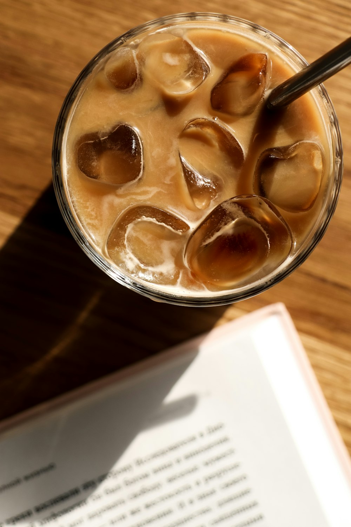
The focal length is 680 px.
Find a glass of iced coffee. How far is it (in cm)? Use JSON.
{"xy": [196, 161], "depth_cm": 19.8}
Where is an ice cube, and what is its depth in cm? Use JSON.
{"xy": [238, 243], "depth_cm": 19.5}
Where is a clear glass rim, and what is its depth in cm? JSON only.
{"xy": [150, 288], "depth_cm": 19.6}
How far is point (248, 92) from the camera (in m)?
0.196
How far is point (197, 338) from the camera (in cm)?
23.4
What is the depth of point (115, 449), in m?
0.236
